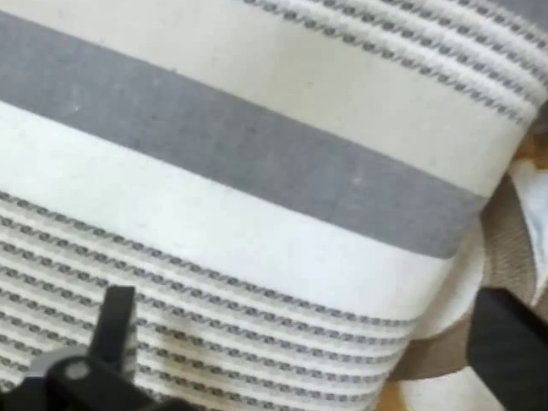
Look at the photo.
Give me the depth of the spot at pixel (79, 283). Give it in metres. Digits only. 0.187
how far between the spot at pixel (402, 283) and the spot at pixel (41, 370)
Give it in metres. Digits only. 0.131
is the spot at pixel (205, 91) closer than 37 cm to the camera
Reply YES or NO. YES
